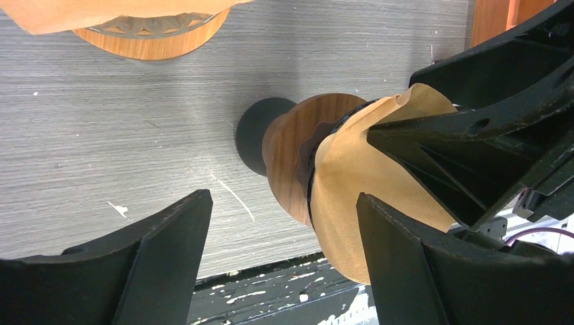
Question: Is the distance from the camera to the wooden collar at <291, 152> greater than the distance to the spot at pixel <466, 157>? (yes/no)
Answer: Yes.

